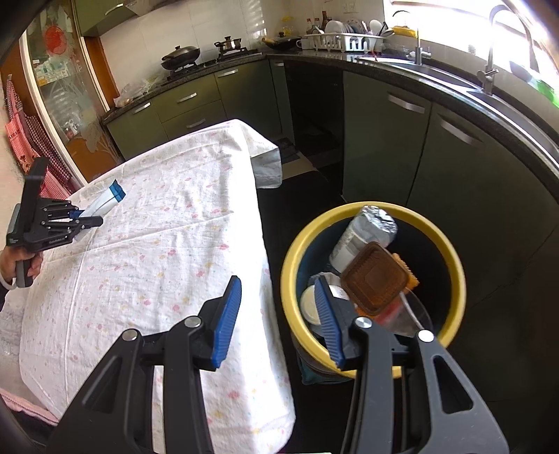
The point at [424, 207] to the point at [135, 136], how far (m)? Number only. 1.728
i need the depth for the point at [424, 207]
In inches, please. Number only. 20.9
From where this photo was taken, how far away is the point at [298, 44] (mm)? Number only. 1085
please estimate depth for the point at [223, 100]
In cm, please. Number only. 128.1
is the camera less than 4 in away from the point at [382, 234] no
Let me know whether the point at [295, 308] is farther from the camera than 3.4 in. yes
